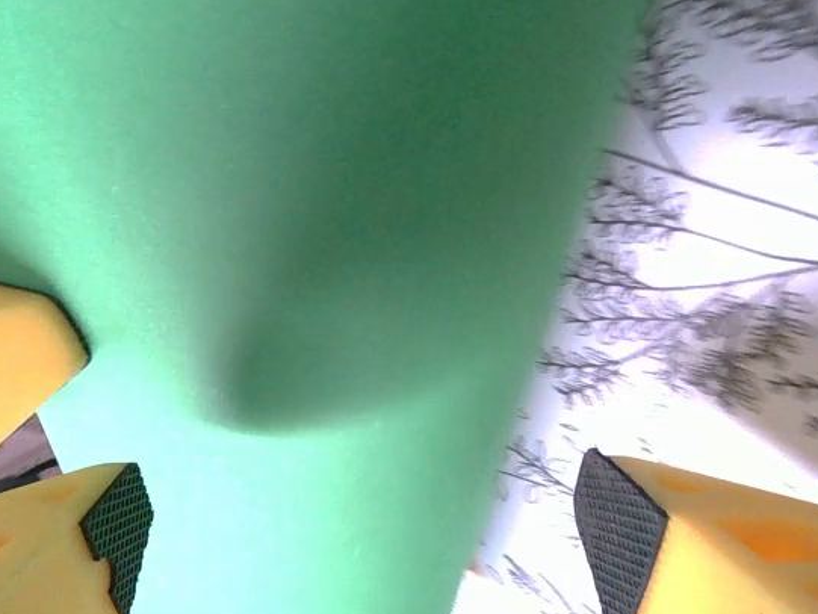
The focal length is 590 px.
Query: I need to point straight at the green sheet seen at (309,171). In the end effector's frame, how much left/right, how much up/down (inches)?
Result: left: 0.3 inches, up: 1.9 inches
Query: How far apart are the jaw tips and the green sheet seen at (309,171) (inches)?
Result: 2.0 inches
